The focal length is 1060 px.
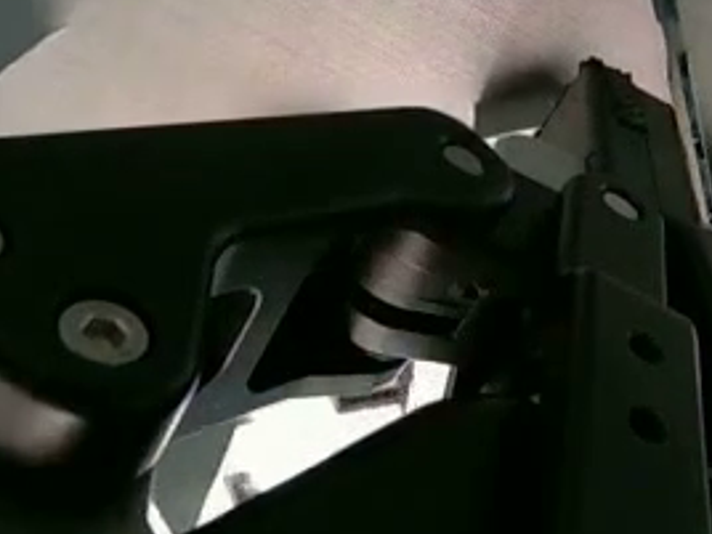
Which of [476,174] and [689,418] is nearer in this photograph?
[689,418]

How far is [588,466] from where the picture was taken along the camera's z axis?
7.8cm

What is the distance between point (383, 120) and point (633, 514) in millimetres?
58

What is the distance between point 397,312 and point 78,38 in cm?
11.0

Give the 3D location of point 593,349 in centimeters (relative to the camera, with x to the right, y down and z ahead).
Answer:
(2.1, 0.7, 9.0)

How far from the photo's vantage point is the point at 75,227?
8.9cm

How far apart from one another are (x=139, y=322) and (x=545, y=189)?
62 mm

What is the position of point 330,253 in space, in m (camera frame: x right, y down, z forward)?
(-0.002, -0.001, 0.108)

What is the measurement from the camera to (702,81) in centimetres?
18.3

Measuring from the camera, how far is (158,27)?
7.67 inches

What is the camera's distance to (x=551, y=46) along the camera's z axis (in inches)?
7.26

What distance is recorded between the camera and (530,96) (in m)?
0.19

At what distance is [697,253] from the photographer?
123 millimetres

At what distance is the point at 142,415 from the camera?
0.08 metres

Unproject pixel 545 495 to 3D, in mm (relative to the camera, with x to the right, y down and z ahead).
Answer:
(14, 17, 79)

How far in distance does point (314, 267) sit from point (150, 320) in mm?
27

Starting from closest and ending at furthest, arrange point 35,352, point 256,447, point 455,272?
point 35,352, point 455,272, point 256,447

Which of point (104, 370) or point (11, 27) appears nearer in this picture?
point (104, 370)

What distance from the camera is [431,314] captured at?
115mm

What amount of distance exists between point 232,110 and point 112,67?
0.02m

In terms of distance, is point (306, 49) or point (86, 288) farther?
point (306, 49)

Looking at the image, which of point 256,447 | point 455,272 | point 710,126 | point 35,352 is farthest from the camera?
point 256,447
